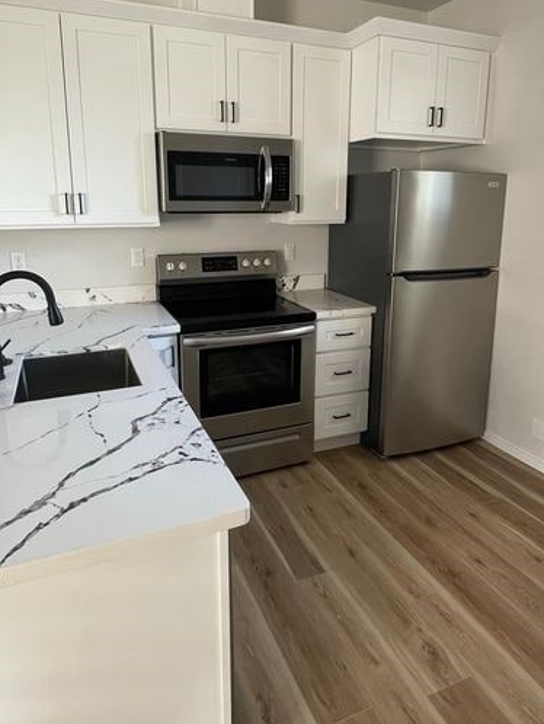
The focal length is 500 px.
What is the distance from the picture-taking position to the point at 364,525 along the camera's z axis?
2410 millimetres

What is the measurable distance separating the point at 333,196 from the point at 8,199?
1.70m

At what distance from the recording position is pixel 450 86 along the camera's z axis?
103 inches

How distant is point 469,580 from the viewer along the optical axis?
6.90ft

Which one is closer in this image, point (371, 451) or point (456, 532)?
point (456, 532)

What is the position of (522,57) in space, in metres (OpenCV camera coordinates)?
(1.38, -1.68, 2.50)

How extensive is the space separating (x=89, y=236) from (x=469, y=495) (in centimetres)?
243

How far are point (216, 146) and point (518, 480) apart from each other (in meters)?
2.39

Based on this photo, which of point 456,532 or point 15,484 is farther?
point 456,532

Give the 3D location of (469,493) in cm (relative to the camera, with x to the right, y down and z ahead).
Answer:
(102, 65, 266)

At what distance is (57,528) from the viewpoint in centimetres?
92

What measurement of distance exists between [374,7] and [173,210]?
6.52ft

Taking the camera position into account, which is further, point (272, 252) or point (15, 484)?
point (272, 252)

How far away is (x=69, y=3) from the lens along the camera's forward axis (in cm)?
204

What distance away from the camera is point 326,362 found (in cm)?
282

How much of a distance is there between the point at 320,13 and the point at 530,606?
10.6ft

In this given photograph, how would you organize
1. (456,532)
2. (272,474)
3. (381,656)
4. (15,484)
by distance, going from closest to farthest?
1. (15,484)
2. (381,656)
3. (456,532)
4. (272,474)

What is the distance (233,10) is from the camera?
2.33 m

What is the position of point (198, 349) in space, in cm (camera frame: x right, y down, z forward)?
(-35, -8, 241)

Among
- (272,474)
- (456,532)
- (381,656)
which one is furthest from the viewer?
(272,474)

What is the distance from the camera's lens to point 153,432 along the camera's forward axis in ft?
4.15

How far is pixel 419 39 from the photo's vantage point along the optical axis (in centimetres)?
247

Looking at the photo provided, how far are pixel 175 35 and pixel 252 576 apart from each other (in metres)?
2.46
